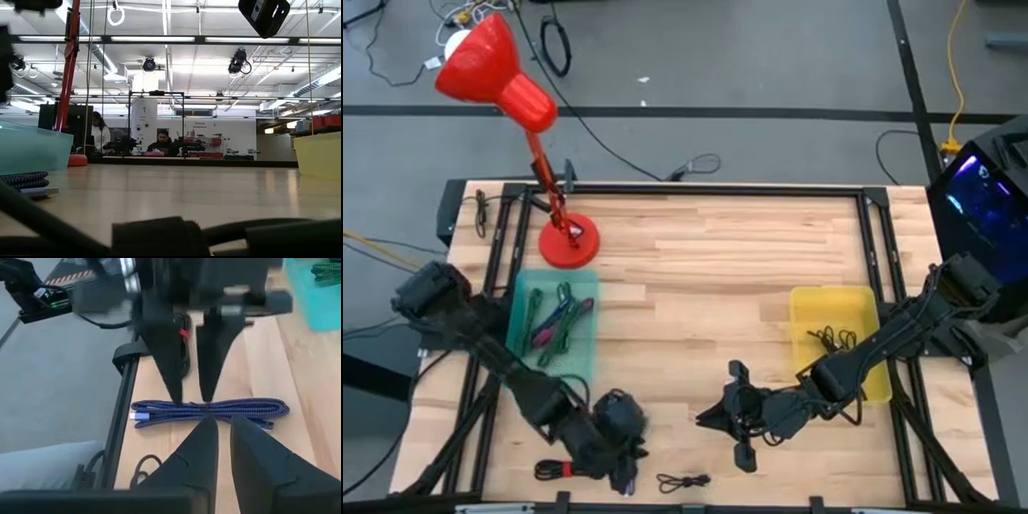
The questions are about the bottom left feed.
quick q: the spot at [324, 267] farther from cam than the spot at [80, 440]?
no
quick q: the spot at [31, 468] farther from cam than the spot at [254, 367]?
yes
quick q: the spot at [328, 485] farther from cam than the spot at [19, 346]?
no
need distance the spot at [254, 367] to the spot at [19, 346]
228.6 centimetres
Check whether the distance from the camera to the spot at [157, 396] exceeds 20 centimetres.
yes
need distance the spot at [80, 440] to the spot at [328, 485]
146.5 centimetres
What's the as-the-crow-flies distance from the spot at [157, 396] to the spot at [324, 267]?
28.9 centimetres
